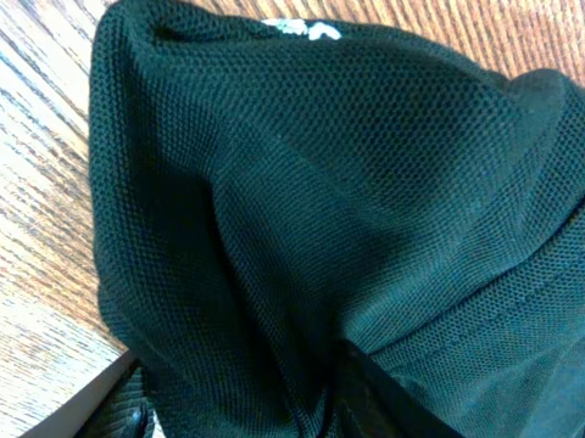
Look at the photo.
1. how much left or right till im lined up with the dark garment at (369, 195)
(A) right 2.4cm
(B) left 2.4cm
A
2. Is moving up or moving down in the wrist cam view what aims the gripper at the dark garment at (369, 195)?
(A) down
(B) up
B
